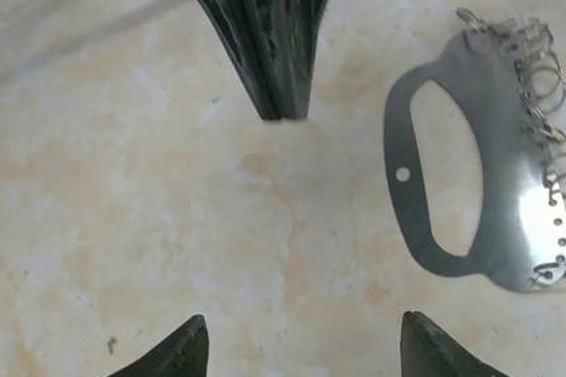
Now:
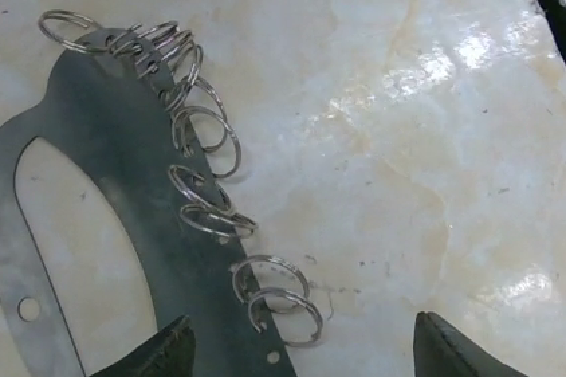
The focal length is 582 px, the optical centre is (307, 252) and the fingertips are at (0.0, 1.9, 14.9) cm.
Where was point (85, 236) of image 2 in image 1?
[448, 137]
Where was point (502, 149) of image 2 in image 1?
out of view
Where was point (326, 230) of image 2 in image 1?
out of view
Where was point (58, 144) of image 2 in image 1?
[442, 84]
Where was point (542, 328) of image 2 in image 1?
out of view
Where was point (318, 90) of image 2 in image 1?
out of view
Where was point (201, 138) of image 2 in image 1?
[537, 90]
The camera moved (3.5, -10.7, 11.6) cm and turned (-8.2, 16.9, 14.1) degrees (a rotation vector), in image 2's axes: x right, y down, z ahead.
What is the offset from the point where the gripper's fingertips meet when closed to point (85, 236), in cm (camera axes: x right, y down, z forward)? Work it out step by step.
Match in image 1: (448, 137)
Lens distortion: small
With the camera's turn undone = (448, 137) rotated by (8.2, -16.9, -14.1) degrees = (234, 40)
Shift in y = 40 − 236 = -196 px
Pixels from centre = 40 − 252 = -212 px
Depth = (focal length × move down − pixels from centre × move ahead) / shift = (582 × (-10.7) − (-212) × 11.6) / (-196) = (-6227.4 − (-2459.2)) / (-196) = -3768.2 / (-196) = 19.2 cm
Right of the camera = (x − centre x) × depth / focal length = (85 − 307) × 19.2 / 582 = -7.3 cm
Down from the camera = (y − centre y) × depth / focal length = (236 − 252) × 19.2 / 582 = -0.5 cm
Offset = (right, down, depth) − fingertips = (-7.3, -0.5, 19.2) − (0.0, 1.9, 14.9) = (-7.3, -2.4, 4.3) cm
If I closed now, would that point be between the fingertips? no
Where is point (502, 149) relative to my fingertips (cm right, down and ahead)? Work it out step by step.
Match in image 1: out of view, so can't triangulate
Estimated depth ≈ 17.6 cm
Right of the camera = (x − centre x) × depth / focal length = (502 − 307) × 17.6 / 582 = 5.9 cm
Down from the camera = (y − centre y) × depth / focal length = (149 − 252) × 17.6 / 582 = -3.1 cm
Offset = (right, down, depth) − fingertips = (5.9, -3.1, 17.6) − (0.0, 1.9, 14.9) = (5.9, -5.0, 2.7) cm
If I closed now, would that point be between the fingertips? no
